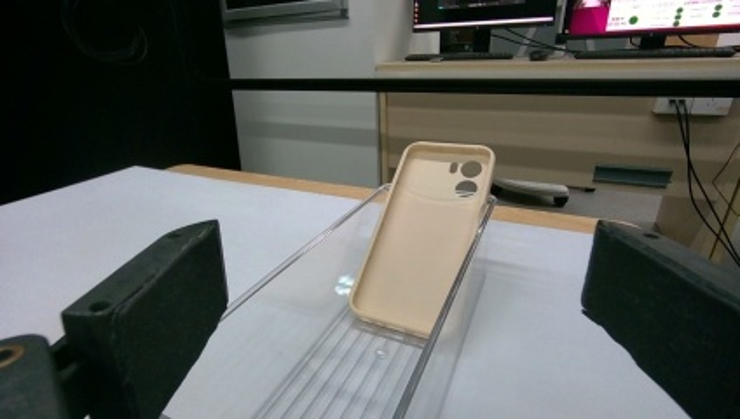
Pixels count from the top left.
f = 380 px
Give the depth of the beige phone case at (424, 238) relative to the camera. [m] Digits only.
0.298
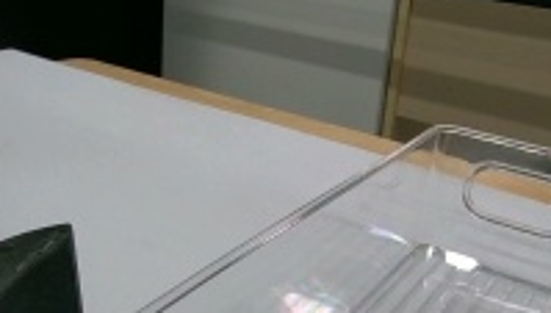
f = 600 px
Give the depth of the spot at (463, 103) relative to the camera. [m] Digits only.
1.505
